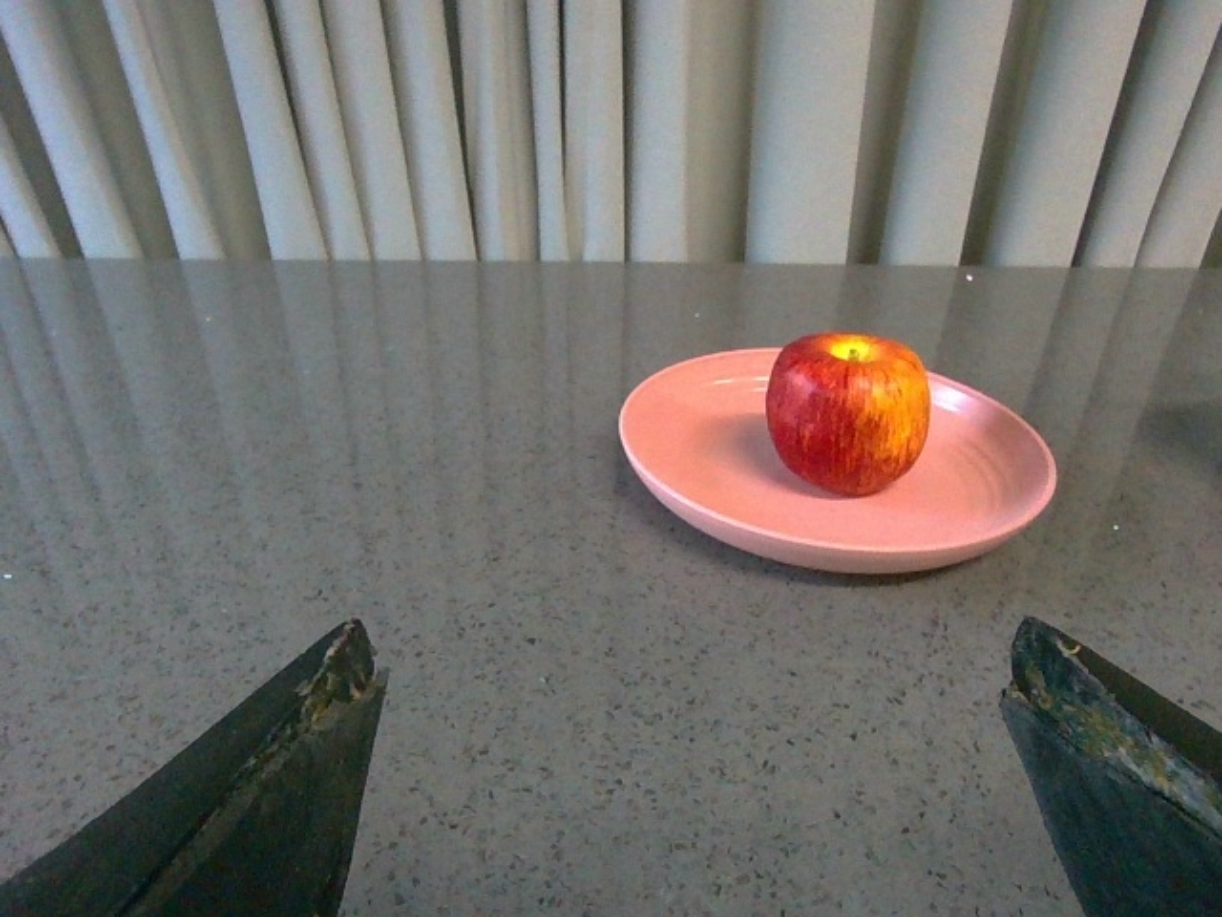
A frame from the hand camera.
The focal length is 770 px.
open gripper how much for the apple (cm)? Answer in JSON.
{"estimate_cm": 6.8}

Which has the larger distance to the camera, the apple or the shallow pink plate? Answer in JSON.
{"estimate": "shallow pink plate"}

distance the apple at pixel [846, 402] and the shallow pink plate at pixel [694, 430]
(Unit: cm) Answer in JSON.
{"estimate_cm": 9.9}

